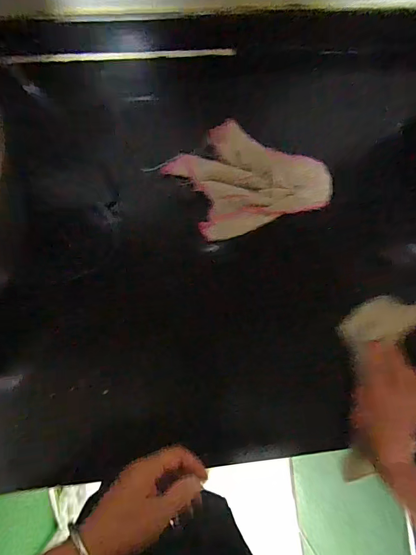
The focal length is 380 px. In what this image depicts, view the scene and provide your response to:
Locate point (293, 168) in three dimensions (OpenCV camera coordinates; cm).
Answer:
(11.8, -15.1, 52.0)

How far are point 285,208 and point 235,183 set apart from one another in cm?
7.6

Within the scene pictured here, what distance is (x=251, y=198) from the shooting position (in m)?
0.505

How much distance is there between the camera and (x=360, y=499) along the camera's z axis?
677 millimetres

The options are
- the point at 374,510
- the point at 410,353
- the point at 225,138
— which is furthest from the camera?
the point at 374,510

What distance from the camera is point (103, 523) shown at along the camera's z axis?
0.305 m

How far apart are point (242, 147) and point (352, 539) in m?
0.700

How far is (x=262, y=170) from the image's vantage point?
507mm

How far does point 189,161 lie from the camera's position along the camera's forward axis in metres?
0.511

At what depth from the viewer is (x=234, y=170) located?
1.681 ft

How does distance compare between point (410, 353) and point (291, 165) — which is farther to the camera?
point (291, 165)

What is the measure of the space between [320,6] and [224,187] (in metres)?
0.279

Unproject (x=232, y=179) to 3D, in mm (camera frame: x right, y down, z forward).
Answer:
(34, -133, 511)

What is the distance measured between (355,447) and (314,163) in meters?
0.372

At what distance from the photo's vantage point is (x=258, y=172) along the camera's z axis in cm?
50.8

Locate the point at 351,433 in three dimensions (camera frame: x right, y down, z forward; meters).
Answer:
(0.176, 0.192, 0.462)

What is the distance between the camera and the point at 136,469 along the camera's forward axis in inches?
13.33

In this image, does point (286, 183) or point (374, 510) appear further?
point (374, 510)

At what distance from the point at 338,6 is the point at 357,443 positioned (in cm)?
56.4

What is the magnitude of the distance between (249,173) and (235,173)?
1.8 centimetres

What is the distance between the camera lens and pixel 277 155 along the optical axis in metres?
0.523

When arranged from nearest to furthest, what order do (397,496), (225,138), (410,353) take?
(397,496)
(410,353)
(225,138)

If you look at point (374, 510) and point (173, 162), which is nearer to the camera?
point (173, 162)
